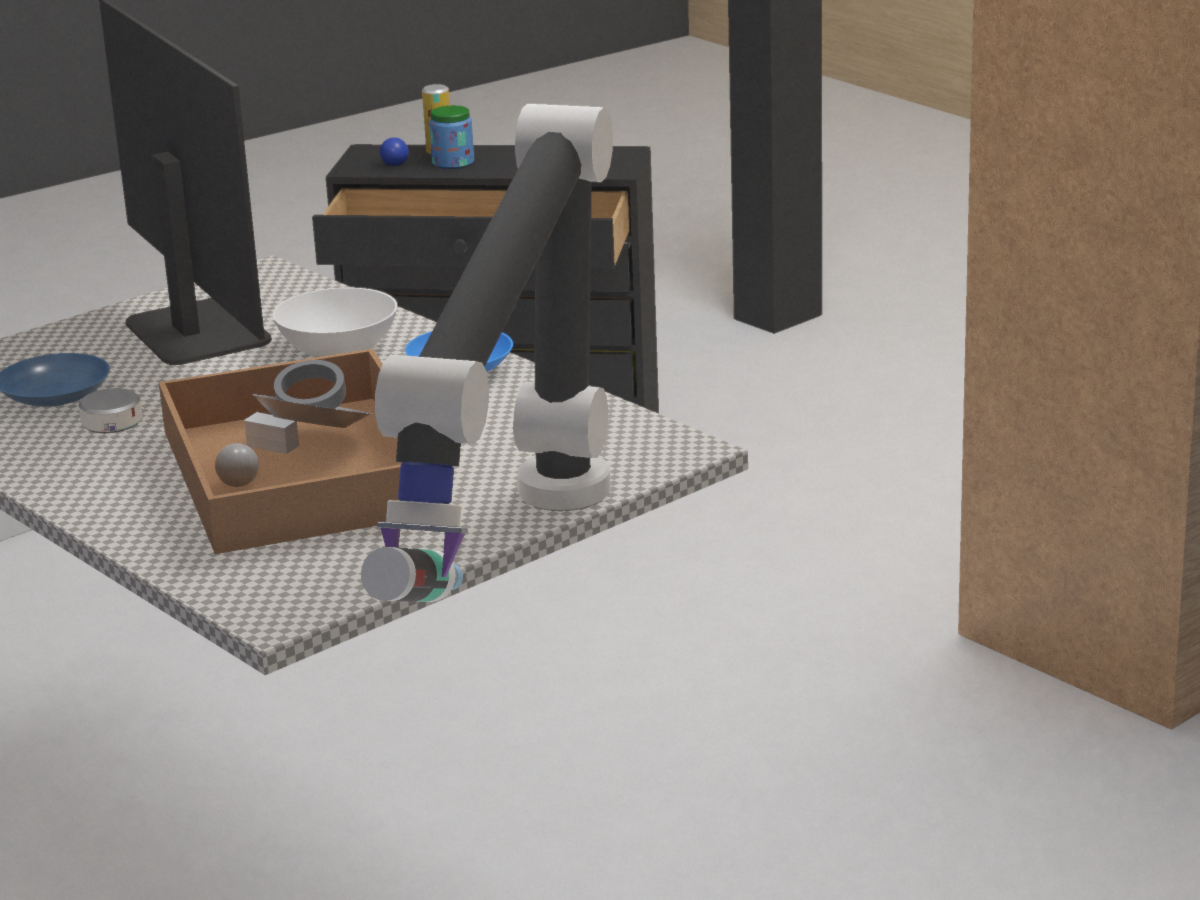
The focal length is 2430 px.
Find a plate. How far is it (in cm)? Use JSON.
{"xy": [311, 412], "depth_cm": 318.1}
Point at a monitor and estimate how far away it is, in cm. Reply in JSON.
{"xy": [185, 192], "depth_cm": 355.4}
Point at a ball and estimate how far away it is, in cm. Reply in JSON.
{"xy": [236, 465], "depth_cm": 313.0}
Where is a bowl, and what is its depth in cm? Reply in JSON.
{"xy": [53, 378], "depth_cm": 351.7}
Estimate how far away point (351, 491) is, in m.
3.019
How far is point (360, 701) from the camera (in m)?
4.067
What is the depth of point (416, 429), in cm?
259.4
